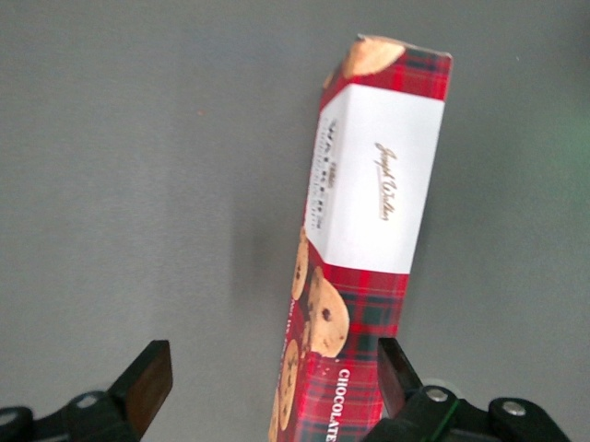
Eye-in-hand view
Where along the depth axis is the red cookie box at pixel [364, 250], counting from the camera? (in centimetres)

14.6 cm.

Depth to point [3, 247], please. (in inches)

8.7 in.

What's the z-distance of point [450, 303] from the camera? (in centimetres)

24.9 cm.

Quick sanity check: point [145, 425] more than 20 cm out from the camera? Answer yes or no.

No.

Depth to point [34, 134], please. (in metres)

0.214 m.

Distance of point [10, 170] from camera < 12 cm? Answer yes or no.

No.

